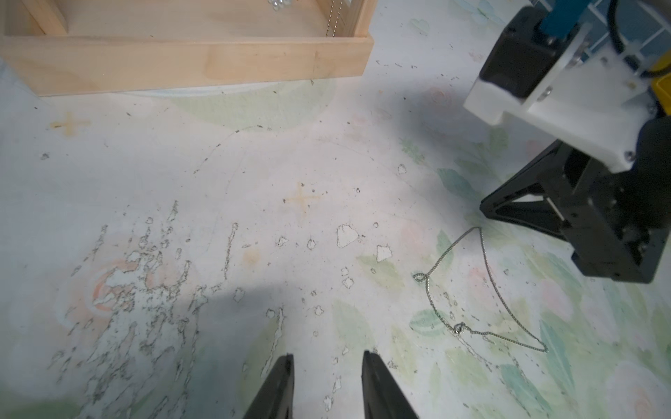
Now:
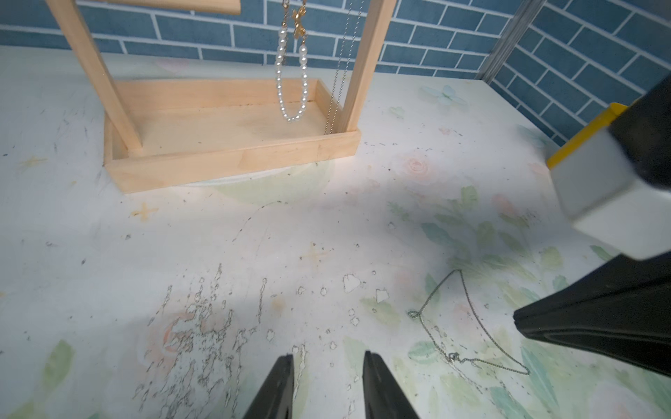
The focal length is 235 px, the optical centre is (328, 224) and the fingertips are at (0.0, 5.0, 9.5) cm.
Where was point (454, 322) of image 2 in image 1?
[467, 289]
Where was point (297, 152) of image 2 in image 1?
[285, 60]
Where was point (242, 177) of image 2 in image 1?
[211, 89]
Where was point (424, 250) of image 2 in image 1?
[439, 202]
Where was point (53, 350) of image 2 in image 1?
out of view
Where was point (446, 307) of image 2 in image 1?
[459, 271]
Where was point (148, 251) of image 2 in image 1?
[75, 178]
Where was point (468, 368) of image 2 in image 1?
[479, 342]
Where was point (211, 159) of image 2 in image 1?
[162, 54]
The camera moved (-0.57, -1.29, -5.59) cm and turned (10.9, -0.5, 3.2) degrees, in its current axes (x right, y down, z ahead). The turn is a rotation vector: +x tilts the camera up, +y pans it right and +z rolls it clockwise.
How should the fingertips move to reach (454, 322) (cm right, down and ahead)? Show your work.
In image 1: (467, 289)
Lens distortion: small
Corrected for the turn = (467, 289) rotated by (-10.9, 0.5, -3.2) degrees = (485, 332)
Shift in x = 485 - 454 = 31 px
Pixels from centre = 485 - 328 = 157 px
Depth = (focal length × move right - pixels from centre × move ahead) / shift = (235 × (-0.57) - 157 × (-5.59)) / 31 = (-133.95 - (-877.63)) / 31 = 743.68 / 31 = 24.0 cm
Right of the camera ≈ 13.0 cm
Down from the camera ≈ 9.3 cm
From the fingertips = (right, down, depth) - fingertips = (13.0, 9.3, 24.0) - (0.0, 5.0, 9.5) = (13.0, 4.3, 14.5) cm
Would the fingertips close on that exact spot? no
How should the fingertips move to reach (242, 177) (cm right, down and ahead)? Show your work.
In image 1: (211, 89)
Lens distortion: small, but non-square pixels can throw off triangulation
Depth ≈ 29.5 cm
Right of the camera ≈ -10.8 cm
Down from the camera ≈ -5.6 cm
From the fingertips = (right, down, depth) - fingertips = (-10.8, -5.6, 29.5) - (0.0, 5.0, 9.5) = (-10.8, -10.6, 20.0) cm
Would the fingertips close on that exact spot? no
